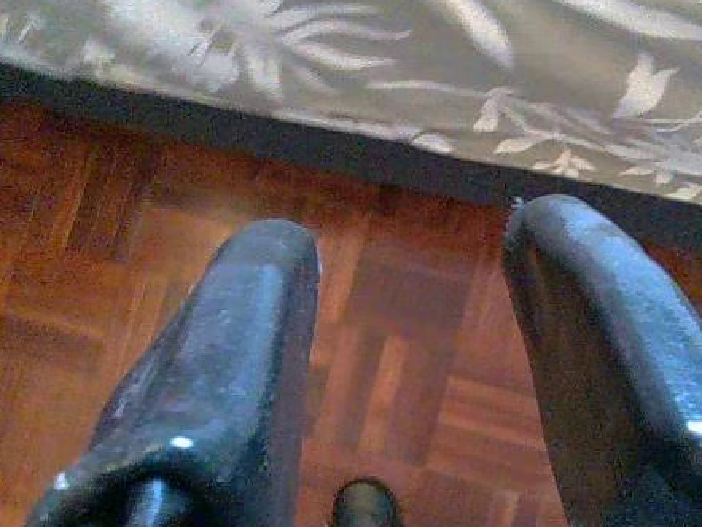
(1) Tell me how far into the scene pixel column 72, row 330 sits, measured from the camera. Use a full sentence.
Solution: Pixel column 72, row 330 is at a depth of 0.757 m.
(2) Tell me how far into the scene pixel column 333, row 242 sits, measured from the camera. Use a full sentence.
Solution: Pixel column 333, row 242 is at a depth of 0.731 m.
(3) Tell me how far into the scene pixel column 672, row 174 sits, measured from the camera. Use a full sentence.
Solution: Pixel column 672, row 174 is at a depth of 0.463 m.
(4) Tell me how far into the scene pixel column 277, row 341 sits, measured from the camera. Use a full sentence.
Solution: Pixel column 277, row 341 is at a depth of 0.065 m.
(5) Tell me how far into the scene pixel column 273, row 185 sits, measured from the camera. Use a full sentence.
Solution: Pixel column 273, row 185 is at a depth of 0.744 m.
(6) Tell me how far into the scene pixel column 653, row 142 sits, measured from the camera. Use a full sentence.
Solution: Pixel column 653, row 142 is at a depth of 0.439 m.
